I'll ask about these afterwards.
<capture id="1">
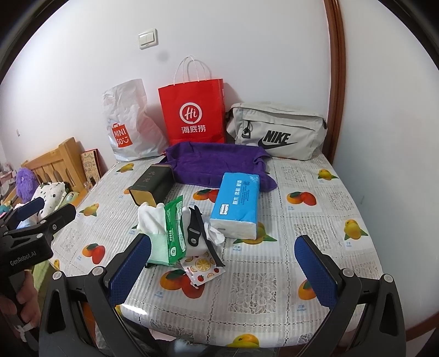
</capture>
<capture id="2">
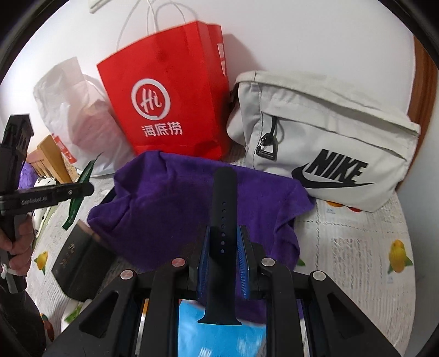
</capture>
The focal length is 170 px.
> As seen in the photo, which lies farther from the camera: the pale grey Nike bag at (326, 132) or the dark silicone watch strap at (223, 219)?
pale grey Nike bag
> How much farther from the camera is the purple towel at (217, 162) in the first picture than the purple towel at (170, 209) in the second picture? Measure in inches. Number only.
11.6
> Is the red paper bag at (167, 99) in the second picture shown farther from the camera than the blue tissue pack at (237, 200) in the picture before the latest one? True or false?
False.
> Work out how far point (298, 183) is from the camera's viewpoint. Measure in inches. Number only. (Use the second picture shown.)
9.5
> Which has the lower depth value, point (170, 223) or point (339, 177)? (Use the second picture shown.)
point (339, 177)
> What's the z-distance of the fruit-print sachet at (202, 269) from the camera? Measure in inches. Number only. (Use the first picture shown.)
10.9
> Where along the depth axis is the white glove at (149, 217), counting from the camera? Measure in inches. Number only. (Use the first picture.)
12.5
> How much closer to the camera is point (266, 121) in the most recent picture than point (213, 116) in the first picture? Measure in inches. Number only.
14.1
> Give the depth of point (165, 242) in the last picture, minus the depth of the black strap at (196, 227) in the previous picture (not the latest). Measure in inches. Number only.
-2.9
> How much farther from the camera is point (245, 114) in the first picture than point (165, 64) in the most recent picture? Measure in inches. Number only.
13.9
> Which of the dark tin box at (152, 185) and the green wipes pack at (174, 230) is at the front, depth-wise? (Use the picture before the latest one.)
green wipes pack
